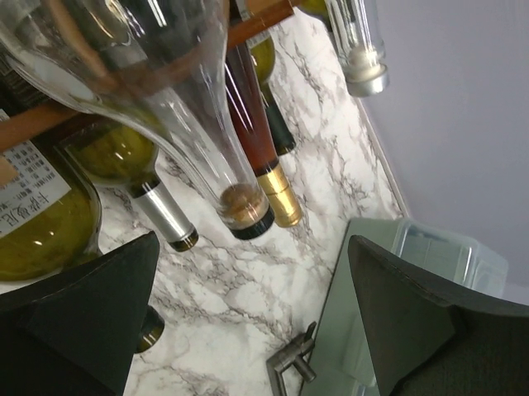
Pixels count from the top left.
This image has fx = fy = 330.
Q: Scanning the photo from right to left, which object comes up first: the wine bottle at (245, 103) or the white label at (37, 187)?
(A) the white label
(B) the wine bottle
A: B
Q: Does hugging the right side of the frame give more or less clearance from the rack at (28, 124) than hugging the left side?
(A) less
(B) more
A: B
